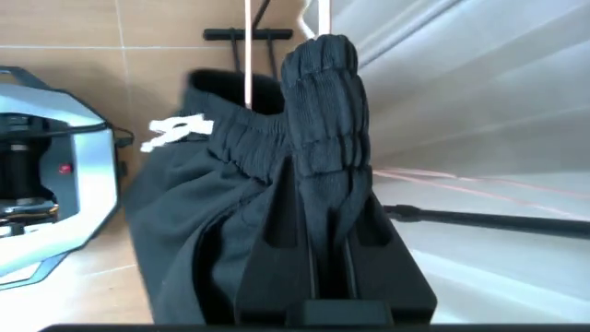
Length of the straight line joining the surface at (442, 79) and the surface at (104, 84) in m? About 1.176 m apart.
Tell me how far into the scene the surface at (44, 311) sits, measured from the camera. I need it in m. About 1.007 m.
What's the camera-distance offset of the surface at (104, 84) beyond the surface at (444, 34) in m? Just about 0.380 m.
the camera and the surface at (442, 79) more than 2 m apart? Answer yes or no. No.
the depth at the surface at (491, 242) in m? Estimated at 0.741 m.
